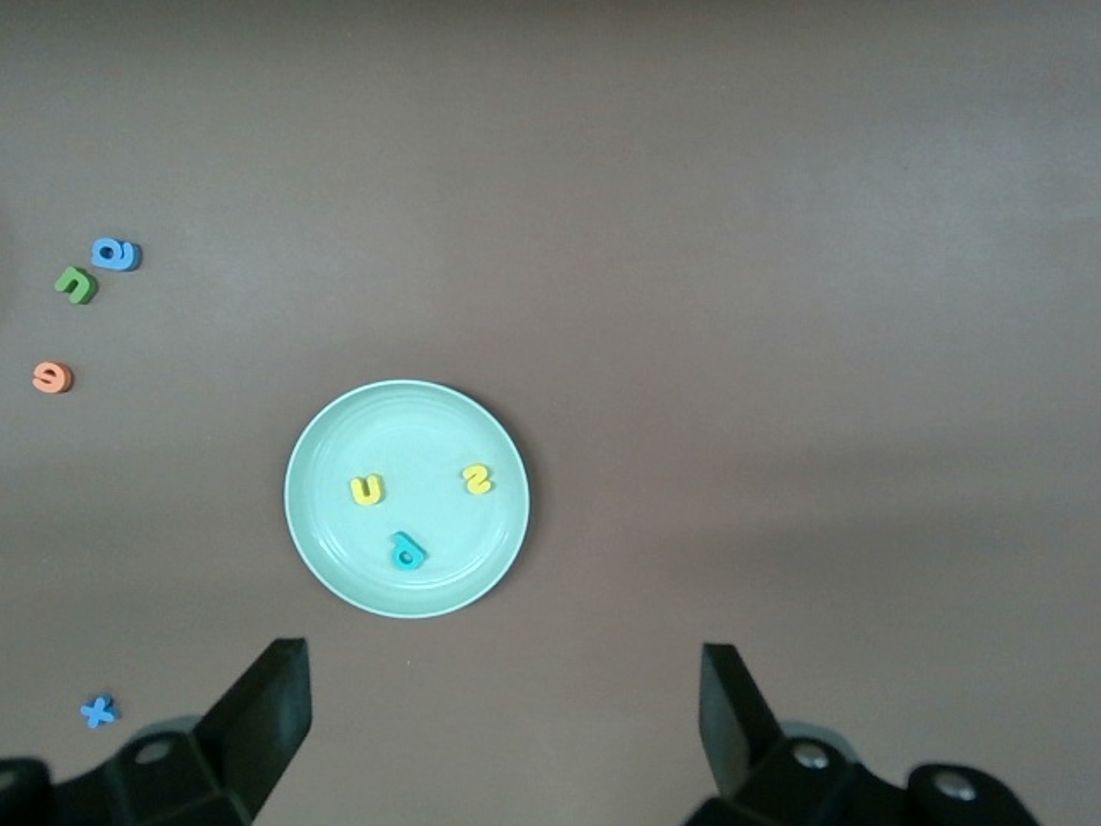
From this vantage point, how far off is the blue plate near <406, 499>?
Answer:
About 560 millimetres.
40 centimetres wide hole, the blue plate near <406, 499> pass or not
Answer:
Yes
